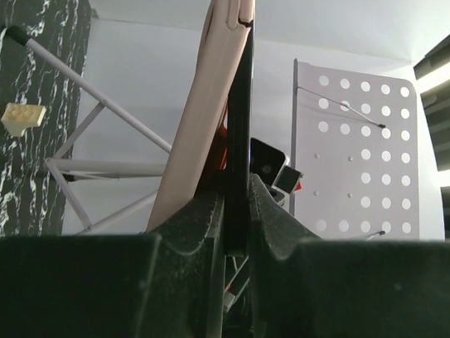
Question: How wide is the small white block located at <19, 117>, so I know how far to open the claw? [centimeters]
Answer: Best guess: 5.4cm.

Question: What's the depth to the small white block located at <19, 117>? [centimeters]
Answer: Maybe 45.7cm.

